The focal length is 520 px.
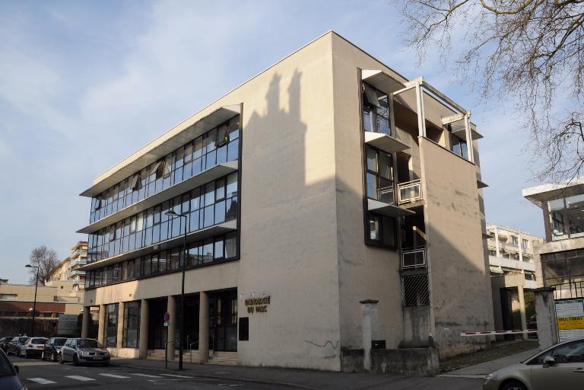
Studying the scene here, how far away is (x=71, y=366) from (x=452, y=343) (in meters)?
18.5

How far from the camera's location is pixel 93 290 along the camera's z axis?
41.7 meters

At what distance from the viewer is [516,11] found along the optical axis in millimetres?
9305

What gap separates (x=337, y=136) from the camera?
21.5 metres

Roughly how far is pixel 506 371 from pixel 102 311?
35.3m

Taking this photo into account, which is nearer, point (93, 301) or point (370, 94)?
point (370, 94)

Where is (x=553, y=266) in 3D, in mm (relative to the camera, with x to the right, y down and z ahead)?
(17469, 4755, 34875)

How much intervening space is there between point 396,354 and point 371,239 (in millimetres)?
6020

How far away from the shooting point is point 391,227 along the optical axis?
77.4ft

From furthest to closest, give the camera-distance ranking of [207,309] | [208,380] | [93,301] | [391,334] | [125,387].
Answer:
[93,301] → [207,309] → [391,334] → [208,380] → [125,387]

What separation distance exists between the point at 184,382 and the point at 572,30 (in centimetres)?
1459

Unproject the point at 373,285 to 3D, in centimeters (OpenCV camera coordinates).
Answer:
(338, 373, 2158)

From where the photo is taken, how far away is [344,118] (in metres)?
22.2

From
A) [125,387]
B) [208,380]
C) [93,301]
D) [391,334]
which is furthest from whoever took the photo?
[93,301]

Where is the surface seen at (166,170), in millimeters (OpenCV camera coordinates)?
(-8059, -1592, 33594)

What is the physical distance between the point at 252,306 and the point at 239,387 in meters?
8.25

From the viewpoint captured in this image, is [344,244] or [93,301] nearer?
[344,244]

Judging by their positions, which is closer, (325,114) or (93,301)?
(325,114)

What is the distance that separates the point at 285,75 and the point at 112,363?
18.3 meters

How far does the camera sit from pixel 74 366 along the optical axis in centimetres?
2588

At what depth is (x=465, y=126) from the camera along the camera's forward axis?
2720cm

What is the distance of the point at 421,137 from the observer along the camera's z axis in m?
22.9

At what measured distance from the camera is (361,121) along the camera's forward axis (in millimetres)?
23047
